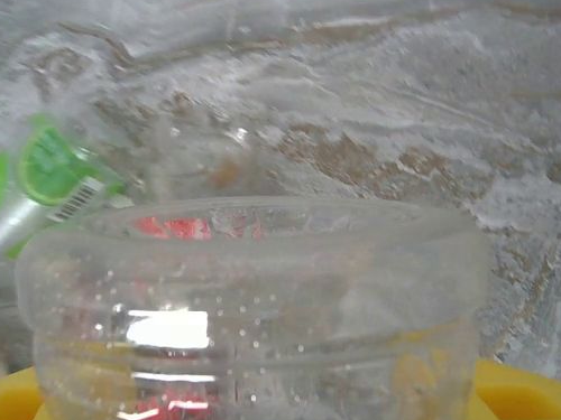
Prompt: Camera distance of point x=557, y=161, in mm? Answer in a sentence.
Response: Seen from the camera, point x=557, y=161 lies at a depth of 233 mm.

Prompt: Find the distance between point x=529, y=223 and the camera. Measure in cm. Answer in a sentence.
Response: The z-distance from the camera to point x=529, y=223 is 22.7 cm.

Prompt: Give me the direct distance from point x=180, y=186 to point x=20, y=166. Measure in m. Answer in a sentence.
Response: Point x=20, y=166 lies at a distance from point x=180, y=186 of about 0.093 m.

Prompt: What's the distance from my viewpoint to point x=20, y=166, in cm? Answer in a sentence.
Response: The estimated depth of point x=20, y=166 from the camera is 24.3 cm.

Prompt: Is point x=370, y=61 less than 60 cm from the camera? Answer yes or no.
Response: Yes.

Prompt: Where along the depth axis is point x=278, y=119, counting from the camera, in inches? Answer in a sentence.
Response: From where the picture was taken, point x=278, y=119 is about 11.0 in away.

